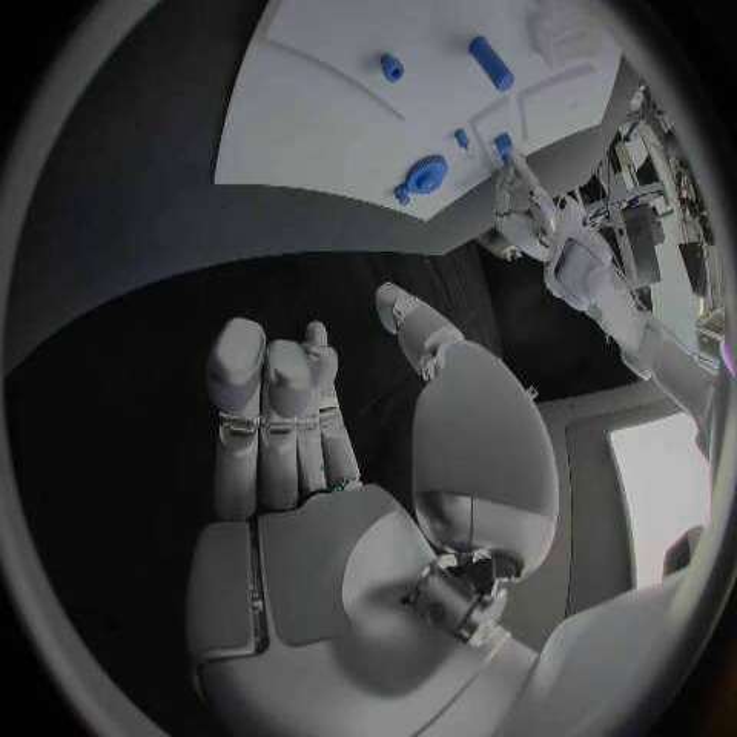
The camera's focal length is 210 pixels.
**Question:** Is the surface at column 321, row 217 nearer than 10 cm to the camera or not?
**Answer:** No.

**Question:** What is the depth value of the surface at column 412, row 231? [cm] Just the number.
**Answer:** 45.3

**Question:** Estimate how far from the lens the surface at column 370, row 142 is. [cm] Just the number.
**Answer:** 16.1

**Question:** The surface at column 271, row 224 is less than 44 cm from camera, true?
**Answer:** Yes.

